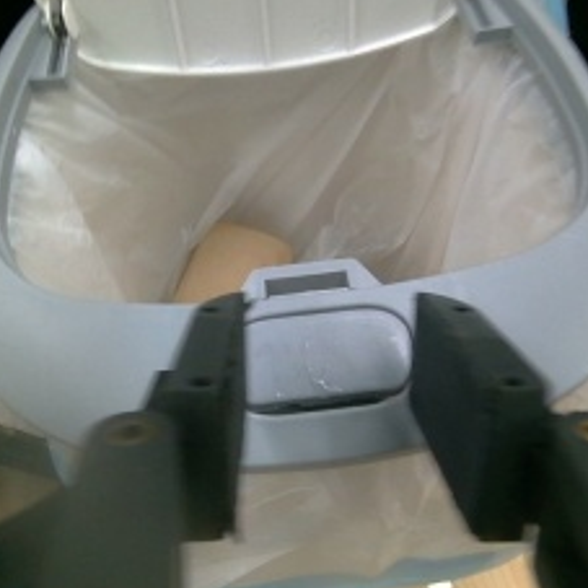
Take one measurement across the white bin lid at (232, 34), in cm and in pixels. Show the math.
True size ~ 13.2 cm
Opposite edges: (71, 34), (420, 34)
Size in pixels = 420 - 71 = 349 px
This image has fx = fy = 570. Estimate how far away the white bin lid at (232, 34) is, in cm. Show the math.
Distance from the camera = focal length * true size / size in pixels = 570 * 13.2 / 349 = 21.6 cm
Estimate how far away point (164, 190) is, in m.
0.278
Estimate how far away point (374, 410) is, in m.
0.095
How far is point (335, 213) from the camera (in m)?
0.313
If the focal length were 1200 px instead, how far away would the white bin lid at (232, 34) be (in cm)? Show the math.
Distance from the camera = focal length * true size / size in pixels = 1200 * 13.2 / 349 = 45.4 cm
